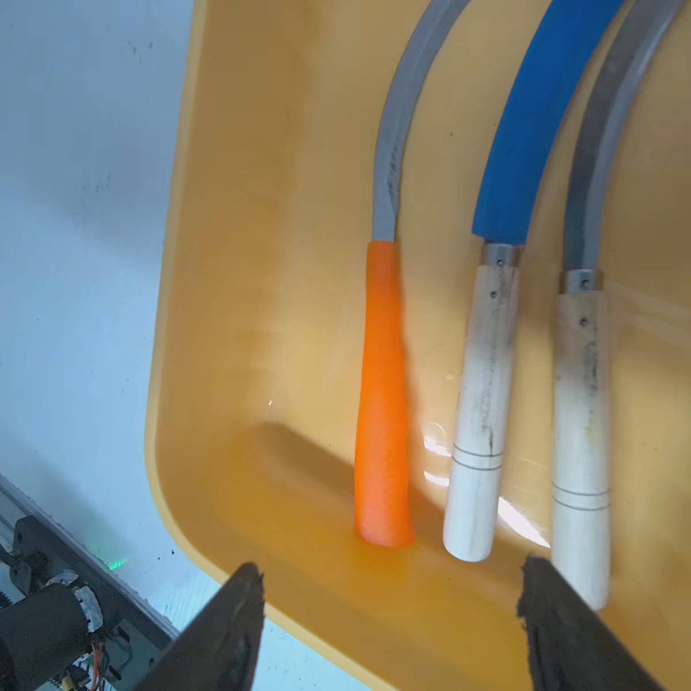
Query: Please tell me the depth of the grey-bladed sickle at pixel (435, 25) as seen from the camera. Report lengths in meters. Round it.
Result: Looks like 0.17 meters.
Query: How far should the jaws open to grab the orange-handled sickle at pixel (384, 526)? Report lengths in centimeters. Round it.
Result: Approximately 2 centimeters.
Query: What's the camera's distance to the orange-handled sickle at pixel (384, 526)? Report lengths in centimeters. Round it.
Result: Roughly 19 centimeters.
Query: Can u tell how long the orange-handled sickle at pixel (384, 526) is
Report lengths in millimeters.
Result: close to 140 millimeters
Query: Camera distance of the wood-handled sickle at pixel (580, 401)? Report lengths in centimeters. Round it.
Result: Depth: 15 centimeters.
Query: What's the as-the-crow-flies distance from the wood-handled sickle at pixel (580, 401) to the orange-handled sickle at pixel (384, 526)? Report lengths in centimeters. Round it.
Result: About 10 centimeters.
